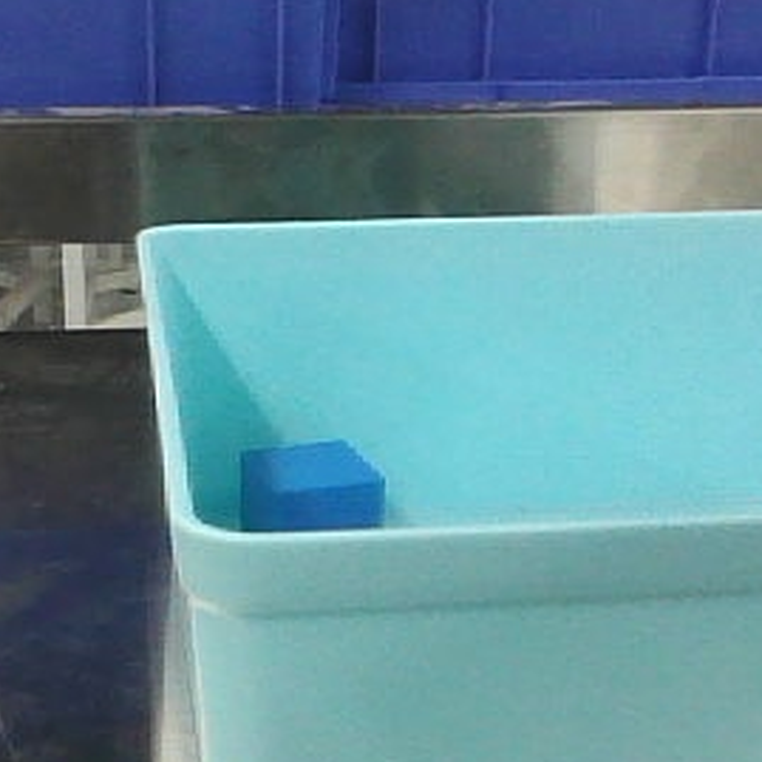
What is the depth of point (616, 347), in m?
0.461
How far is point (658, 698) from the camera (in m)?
0.247
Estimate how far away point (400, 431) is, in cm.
46.6
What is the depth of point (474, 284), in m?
0.451
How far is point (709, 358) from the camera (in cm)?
46.7
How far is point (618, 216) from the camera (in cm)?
45.4
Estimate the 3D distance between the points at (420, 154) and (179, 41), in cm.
14.9
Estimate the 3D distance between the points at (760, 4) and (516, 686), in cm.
74.7
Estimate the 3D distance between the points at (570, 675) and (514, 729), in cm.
1.4
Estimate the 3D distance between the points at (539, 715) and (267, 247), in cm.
23.9
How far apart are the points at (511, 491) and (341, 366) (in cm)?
7.4
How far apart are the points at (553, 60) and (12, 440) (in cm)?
40.8
